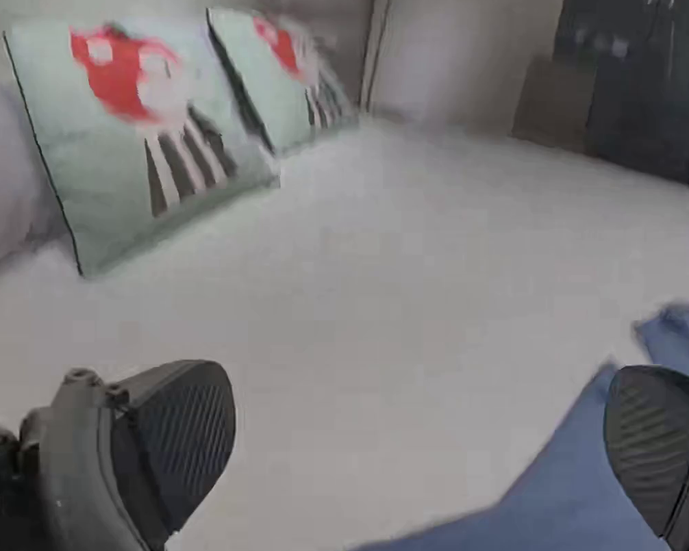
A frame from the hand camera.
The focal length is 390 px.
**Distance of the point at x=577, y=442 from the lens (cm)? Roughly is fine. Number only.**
31

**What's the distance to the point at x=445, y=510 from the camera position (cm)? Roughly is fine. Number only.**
28

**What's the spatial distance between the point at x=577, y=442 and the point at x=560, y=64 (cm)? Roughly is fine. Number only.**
192

